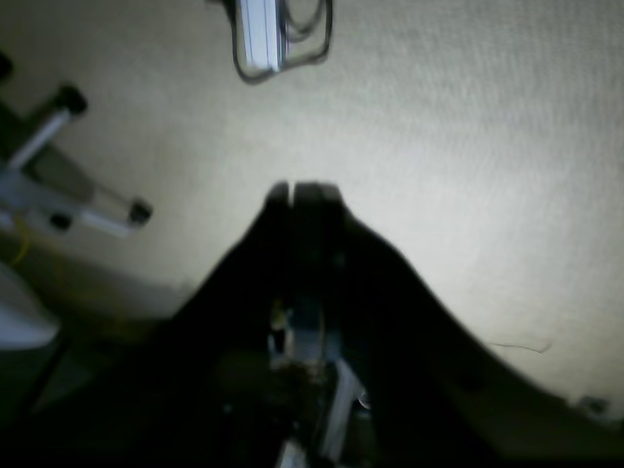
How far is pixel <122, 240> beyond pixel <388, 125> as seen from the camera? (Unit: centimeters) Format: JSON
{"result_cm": 66.8}
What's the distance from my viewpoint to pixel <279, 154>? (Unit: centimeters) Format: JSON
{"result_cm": 92.6}
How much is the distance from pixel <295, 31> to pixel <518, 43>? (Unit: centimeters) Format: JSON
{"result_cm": 36.0}
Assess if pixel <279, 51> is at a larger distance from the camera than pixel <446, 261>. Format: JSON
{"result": false}
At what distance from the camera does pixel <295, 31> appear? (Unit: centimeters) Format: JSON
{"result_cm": 70.6}
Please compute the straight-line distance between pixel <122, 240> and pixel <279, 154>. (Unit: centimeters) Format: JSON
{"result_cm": 82.3}
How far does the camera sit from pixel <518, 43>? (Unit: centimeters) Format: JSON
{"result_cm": 61.0}
